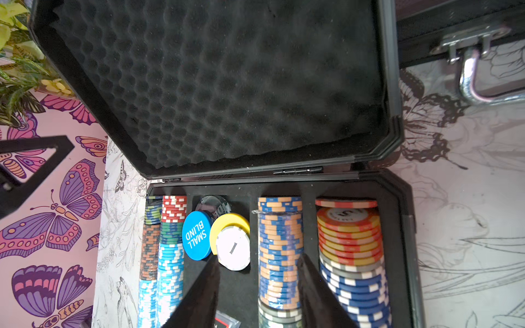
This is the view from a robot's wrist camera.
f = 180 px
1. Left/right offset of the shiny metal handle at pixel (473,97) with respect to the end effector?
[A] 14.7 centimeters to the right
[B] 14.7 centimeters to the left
A
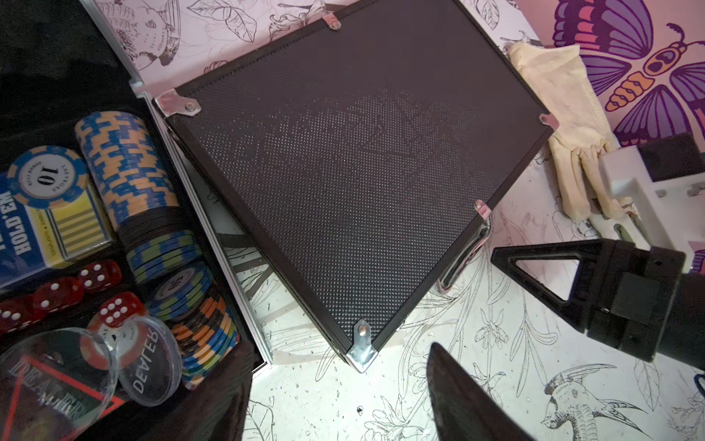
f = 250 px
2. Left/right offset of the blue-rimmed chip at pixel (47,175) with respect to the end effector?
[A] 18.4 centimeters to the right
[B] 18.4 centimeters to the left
B
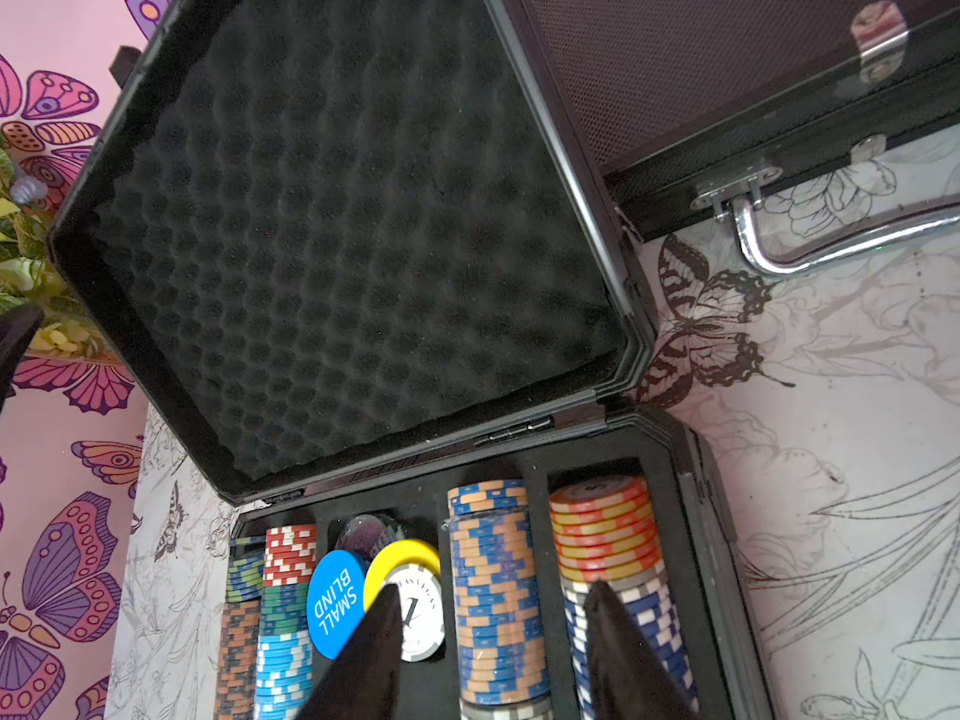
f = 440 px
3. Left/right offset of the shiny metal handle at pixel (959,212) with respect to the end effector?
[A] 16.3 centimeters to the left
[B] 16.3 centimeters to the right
B
